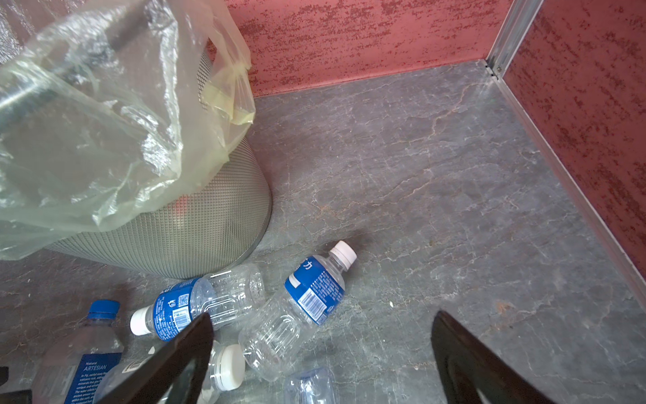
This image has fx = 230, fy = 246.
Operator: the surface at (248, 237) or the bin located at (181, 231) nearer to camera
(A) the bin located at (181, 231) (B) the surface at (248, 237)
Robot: A
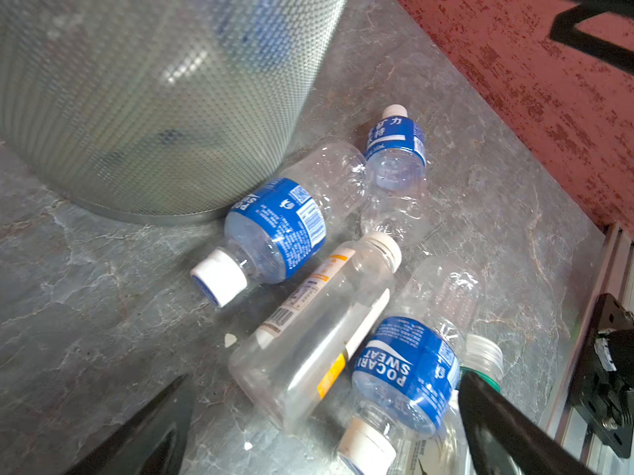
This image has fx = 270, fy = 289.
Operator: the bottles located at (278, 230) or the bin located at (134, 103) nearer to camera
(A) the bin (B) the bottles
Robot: A
